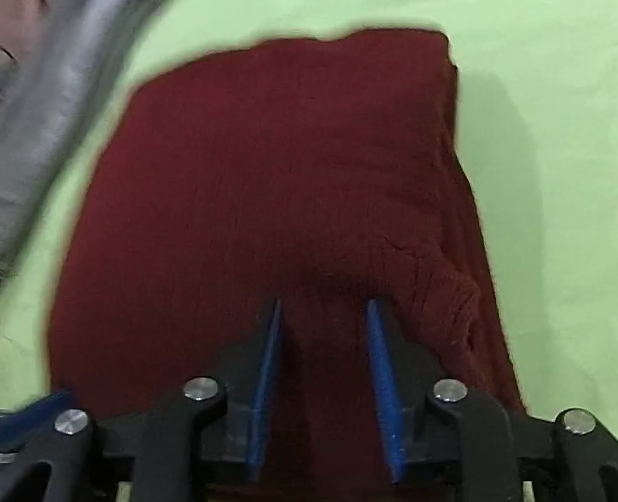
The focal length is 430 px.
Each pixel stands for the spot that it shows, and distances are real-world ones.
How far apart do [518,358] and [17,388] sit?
1.176ft

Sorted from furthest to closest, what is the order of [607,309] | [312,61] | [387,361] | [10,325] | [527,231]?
[10,325]
[312,61]
[527,231]
[607,309]
[387,361]

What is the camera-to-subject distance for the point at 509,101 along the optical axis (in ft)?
0.630

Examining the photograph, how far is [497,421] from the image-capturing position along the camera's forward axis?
70 millimetres

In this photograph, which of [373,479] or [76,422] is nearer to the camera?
[76,422]

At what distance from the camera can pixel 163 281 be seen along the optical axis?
16.0cm

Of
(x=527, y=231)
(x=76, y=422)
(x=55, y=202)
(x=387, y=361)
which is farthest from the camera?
(x=55, y=202)

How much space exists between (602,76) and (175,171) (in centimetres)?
21.9

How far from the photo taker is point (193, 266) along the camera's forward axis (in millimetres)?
158

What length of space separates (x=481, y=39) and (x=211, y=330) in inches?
8.53

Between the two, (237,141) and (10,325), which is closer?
(237,141)

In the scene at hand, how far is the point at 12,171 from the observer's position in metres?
0.425

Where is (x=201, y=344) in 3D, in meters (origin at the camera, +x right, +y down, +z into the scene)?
(-0.037, 0.033, 0.144)

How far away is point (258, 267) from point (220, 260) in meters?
0.017

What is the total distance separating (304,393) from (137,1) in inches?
21.24

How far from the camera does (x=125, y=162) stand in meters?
0.219

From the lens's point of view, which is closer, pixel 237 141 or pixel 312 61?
pixel 237 141

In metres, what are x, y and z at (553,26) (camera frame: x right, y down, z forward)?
(0.143, -0.127, 0.196)

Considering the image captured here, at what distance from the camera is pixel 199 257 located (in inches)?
6.25

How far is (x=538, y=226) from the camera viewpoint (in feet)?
0.523

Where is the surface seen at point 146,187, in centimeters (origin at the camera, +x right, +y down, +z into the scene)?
(-7.8, -2.9, 19.5)

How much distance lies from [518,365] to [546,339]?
1.4 centimetres

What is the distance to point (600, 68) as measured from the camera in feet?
0.559
